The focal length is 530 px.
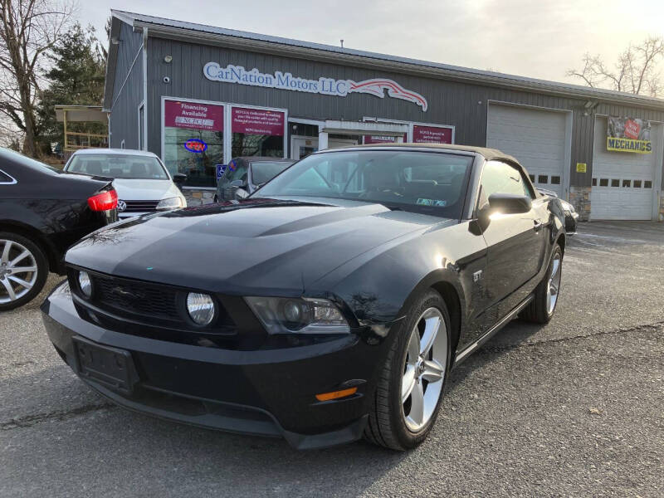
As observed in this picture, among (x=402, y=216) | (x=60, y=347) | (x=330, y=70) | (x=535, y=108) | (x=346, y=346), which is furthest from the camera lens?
(x=535, y=108)

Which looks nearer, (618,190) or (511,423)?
(511,423)

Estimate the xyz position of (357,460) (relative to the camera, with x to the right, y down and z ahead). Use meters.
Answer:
(0.11, 0.91, 2.26)

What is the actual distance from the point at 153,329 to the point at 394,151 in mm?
2114

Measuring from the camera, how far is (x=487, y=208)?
309 centimetres

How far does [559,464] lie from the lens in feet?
7.49

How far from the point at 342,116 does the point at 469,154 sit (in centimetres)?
1103

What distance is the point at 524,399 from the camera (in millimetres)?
2955

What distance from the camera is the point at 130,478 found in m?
2.08

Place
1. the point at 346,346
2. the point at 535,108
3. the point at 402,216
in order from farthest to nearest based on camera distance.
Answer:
1. the point at 535,108
2. the point at 402,216
3. the point at 346,346

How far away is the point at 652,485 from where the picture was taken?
7.04 ft

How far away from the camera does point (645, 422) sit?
9.01 ft

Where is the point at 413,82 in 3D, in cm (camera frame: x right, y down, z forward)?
(231, -469, 1481)

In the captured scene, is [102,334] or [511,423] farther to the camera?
[511,423]

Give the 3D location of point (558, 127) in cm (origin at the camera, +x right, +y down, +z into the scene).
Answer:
(769, -413, 1786)

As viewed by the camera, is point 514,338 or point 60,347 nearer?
point 60,347

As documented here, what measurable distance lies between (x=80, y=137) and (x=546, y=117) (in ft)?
113

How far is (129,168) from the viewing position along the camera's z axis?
8.26m

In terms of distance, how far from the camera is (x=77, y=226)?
15.1ft

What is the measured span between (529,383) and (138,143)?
13.9 m

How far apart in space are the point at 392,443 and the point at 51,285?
15.5 feet

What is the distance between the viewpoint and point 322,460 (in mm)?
2262

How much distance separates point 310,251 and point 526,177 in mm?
3011
